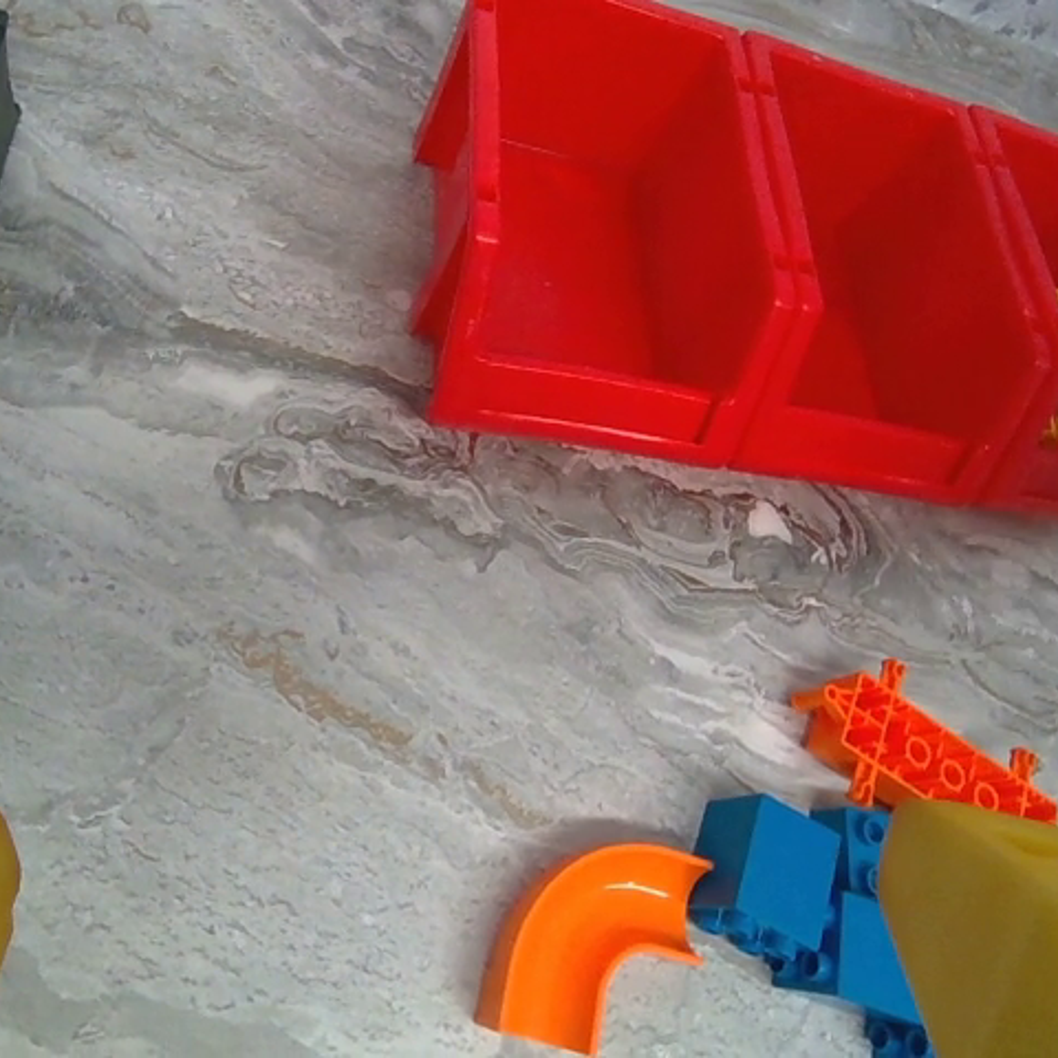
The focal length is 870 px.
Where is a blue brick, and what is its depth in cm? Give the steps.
Location: (765, 891)
Edges: (750, 953), (774, 798)
Size in pixels = √((774 - 750)² + (953 - 798)²) = 157 px
Actual size ≈ 5.0 cm
Distance = focal length · actual size / size in pixels = 870 · 5.0 / 157 = 27.7 cm
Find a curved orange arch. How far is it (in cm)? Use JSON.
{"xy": [613, 902], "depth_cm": 27.3}
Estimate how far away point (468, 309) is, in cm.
28.2
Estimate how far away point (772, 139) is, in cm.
33.2
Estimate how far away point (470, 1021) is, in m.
0.26
